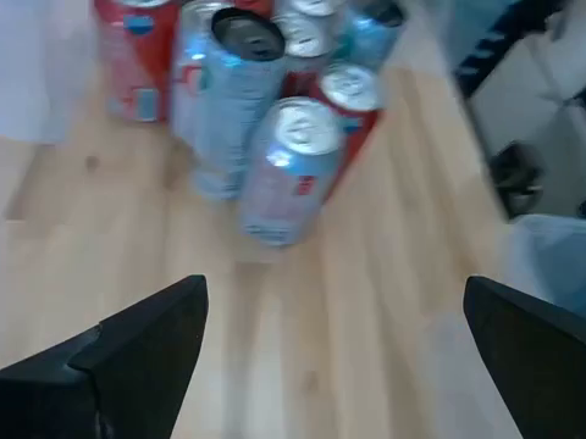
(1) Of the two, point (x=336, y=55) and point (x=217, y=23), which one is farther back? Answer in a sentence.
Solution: It's point (x=336, y=55).
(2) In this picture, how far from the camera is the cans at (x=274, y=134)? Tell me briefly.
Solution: About 267 mm.
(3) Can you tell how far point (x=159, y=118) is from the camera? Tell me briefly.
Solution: 387 mm, roughly.
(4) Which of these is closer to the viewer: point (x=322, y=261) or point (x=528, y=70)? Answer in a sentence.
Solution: That would be point (x=322, y=261).
